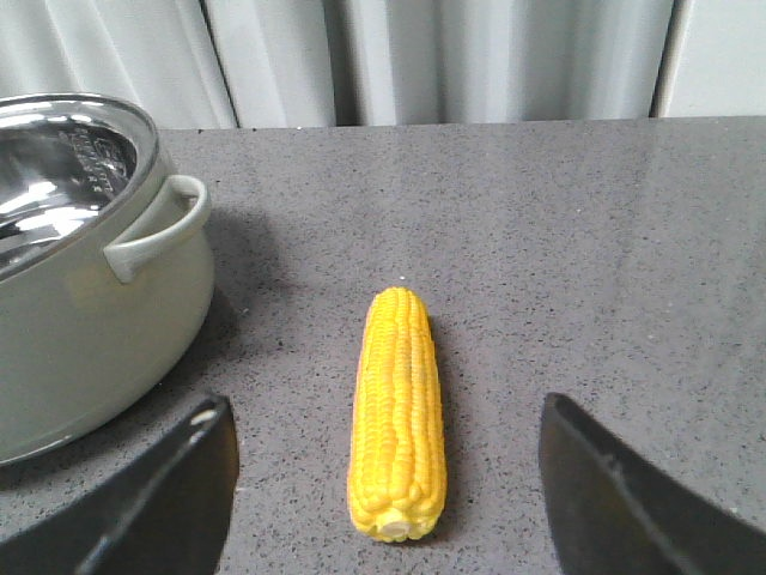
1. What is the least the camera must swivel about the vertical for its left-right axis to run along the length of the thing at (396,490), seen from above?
Approximately 87°.
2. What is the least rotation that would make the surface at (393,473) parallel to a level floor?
Approximately 6°.
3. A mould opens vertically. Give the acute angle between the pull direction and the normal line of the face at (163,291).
Approximately 85°.
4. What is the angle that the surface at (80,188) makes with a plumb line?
Approximately 9°.
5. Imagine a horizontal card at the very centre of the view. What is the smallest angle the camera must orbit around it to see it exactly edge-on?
Approximately 42°.
